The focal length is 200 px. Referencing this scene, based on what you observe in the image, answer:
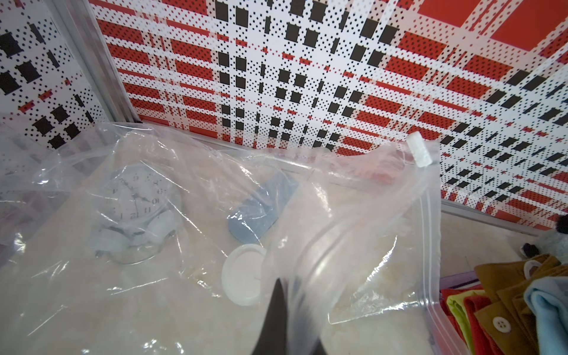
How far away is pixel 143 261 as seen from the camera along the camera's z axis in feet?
0.956

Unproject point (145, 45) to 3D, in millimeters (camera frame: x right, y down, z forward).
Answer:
(-250, -216, 352)

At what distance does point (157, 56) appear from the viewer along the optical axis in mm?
366

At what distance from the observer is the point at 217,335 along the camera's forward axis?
263 mm

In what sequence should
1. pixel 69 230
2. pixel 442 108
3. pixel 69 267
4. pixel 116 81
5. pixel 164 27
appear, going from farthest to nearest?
pixel 116 81 → pixel 442 108 → pixel 164 27 → pixel 69 230 → pixel 69 267

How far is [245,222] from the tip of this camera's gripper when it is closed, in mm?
264

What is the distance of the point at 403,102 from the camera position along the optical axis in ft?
1.245

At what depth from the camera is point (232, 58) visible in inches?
14.00

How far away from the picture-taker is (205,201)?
37.1 cm

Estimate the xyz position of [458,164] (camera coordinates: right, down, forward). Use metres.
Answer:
(0.410, -0.025, 0.471)

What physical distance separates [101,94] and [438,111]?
656mm

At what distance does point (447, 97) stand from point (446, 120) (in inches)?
2.02

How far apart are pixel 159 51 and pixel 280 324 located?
1.475 feet

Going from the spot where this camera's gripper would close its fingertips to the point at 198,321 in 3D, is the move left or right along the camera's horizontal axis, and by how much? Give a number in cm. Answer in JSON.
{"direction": "left", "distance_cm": 11.8}

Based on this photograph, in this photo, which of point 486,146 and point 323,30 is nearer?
point 323,30

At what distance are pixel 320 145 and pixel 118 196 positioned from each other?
0.400m

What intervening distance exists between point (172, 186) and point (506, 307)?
48.2 centimetres

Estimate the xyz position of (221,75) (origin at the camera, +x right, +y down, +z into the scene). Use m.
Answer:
(-0.124, -0.180, 0.382)

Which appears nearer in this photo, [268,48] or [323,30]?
[323,30]

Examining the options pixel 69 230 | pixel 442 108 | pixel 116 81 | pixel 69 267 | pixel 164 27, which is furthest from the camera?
pixel 116 81

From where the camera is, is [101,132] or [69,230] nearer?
[69,230]

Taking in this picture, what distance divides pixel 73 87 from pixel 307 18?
41.6cm

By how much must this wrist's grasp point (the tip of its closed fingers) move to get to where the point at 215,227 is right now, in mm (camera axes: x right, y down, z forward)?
(-122, 35, 250)

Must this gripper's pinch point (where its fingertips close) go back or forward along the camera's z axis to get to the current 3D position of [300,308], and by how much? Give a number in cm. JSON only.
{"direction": "back", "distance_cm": 2.2}

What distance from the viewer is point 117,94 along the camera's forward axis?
0.410 metres

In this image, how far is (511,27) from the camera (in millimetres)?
274

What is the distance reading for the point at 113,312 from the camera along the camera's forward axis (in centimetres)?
25.3
